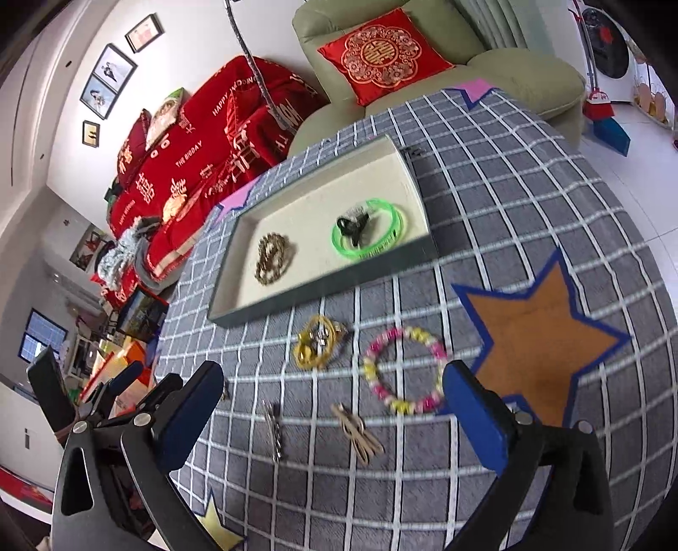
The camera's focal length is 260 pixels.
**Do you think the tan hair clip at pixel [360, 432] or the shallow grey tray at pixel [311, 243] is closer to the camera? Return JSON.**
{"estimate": "tan hair clip"}

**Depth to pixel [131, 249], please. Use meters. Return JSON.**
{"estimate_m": 1.863}

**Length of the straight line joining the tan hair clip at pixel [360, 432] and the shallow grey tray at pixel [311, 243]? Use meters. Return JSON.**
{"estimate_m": 0.223}

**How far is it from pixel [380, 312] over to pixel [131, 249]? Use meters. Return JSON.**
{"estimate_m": 2.537}

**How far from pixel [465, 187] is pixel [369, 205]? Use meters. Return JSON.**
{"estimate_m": 0.110}

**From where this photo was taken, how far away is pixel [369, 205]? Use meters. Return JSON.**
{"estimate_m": 0.283}

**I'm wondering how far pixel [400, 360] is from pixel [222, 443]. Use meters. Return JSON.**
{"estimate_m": 0.225}

